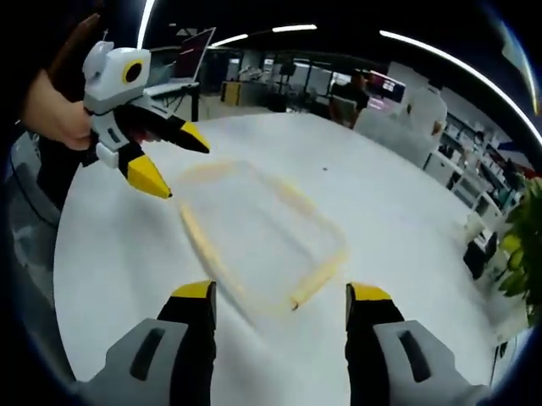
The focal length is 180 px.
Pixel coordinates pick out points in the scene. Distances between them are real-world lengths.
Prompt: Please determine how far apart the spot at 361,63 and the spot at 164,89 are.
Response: Measured in 3D, the distance from the spot at 361,63 to the spot at 164,89 is 548.5 centimetres.

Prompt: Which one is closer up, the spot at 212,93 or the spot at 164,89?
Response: Comparing the spot at 212,93 with the spot at 164,89, the nearer to the camera is the spot at 164,89.

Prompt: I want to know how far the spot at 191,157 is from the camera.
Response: Looking through the camera, the spot at 191,157 is about 35.2 centimetres away.

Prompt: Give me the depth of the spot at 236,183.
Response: The spot at 236,183 lies at roughly 30.2 centimetres from the camera.

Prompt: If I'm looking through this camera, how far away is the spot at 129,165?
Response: The estimated depth of the spot at 129,165 from the camera is 11.0 centimetres.

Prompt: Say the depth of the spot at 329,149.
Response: The spot at 329,149 sits 51.8 centimetres from the camera.

